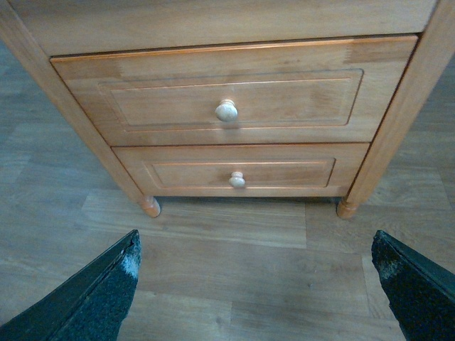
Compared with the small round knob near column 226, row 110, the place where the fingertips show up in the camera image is lower.
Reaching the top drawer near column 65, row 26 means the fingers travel 0.167 meters left, 0.057 meters up and 0.231 meters forward.
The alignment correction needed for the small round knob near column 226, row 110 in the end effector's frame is 0.011 meters left and 0.028 meters down.
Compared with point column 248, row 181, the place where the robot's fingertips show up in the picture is lower.
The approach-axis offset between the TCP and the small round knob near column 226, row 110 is 0.236 meters.
